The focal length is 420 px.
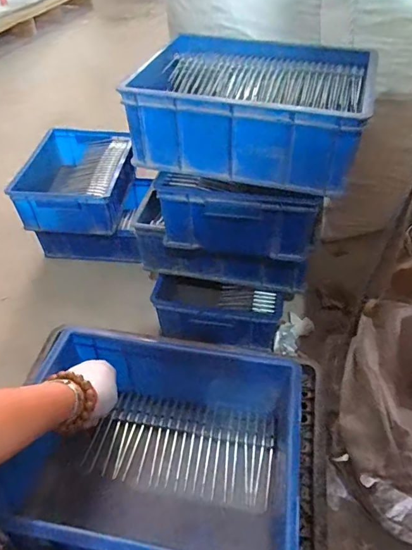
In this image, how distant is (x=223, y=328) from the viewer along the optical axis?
0.928 meters

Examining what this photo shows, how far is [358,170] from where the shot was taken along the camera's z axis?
1.102m

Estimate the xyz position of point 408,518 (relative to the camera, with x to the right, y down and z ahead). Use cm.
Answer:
(35.5, 42.6, 72.2)

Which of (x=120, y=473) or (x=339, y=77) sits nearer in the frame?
(x=120, y=473)

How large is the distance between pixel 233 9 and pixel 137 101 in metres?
0.422

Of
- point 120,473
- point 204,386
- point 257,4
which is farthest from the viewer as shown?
point 257,4

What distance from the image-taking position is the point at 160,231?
0.915m

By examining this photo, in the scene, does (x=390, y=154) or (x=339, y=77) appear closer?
(x=339, y=77)

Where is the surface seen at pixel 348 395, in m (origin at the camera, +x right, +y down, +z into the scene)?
(0.268, 0.228, 0.779)

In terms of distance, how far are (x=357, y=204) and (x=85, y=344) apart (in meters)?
0.863

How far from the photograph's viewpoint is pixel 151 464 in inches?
22.23

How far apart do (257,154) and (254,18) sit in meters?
0.427

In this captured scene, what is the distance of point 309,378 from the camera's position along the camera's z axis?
67.2 centimetres

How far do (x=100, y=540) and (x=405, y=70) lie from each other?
39.22 inches

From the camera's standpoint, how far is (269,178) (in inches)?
28.04

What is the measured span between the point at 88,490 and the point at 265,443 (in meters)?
0.248

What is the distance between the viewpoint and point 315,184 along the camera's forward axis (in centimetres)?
67.9

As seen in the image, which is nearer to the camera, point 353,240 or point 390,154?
point 390,154

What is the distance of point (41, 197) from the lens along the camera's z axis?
3.441ft

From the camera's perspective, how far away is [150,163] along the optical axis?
30.38 inches

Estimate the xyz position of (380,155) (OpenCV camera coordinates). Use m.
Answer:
(0.442, -0.304, 1.058)

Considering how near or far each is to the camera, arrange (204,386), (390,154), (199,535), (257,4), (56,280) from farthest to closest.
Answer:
(56,280) > (390,154) > (257,4) > (204,386) > (199,535)

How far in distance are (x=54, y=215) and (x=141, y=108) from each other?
19.17 inches
